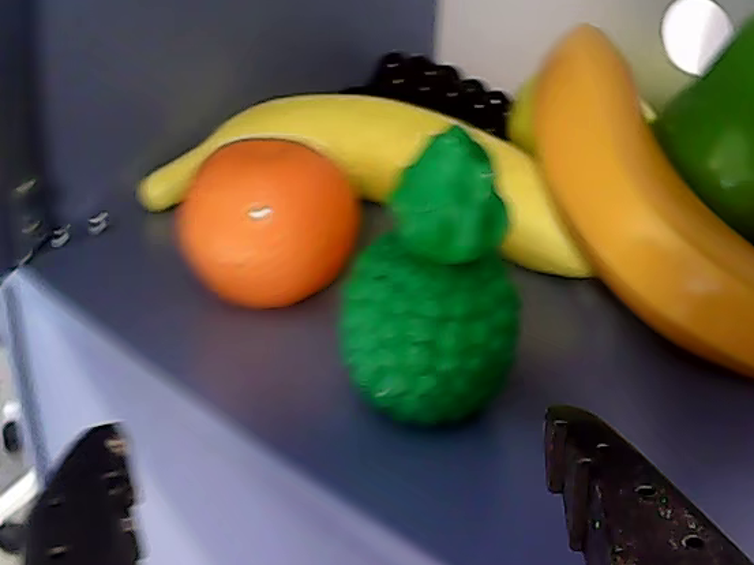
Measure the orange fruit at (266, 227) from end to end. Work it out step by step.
Real size: about 5.2 cm
Edges: (227, 300), (309, 147)
Size in the image = sqrt((309 - 227)^2 + (300 - 147)^2) = 174 px
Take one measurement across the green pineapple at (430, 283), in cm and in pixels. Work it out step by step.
Real size: about 6.5 cm
Edges: (430, 142), (430, 423)
Size in the image = 423 - 142 = 281 px
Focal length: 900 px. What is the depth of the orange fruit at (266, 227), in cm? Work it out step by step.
Distance = focal length * real size / size in the image = 900 * 5.2 / 174 = 26.9 cm
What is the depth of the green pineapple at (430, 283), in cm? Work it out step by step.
Distance = focal length * real size / size in the image = 900 * 6.5 / 281 = 20.8 cm
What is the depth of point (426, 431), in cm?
21.9
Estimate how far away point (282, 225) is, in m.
0.254
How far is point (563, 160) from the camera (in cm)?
27.3
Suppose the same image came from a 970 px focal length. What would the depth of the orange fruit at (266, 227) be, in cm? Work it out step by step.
Distance = focal length * real size / size in the image = 970 * 5.2 / 174 = 29.0 cm
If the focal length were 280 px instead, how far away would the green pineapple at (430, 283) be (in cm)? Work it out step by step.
Distance = focal length * real size / size in the image = 280 * 6.5 / 281 = 6.5 cm
